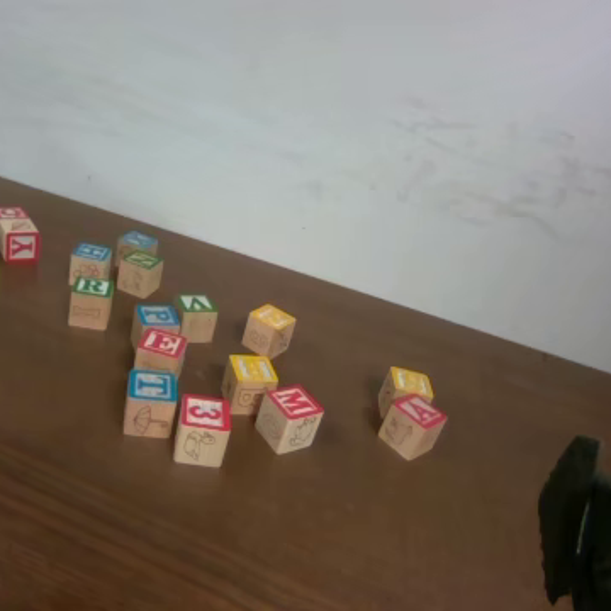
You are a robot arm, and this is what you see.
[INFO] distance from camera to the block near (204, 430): 32.8 centimetres
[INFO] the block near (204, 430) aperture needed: 3.0 centimetres
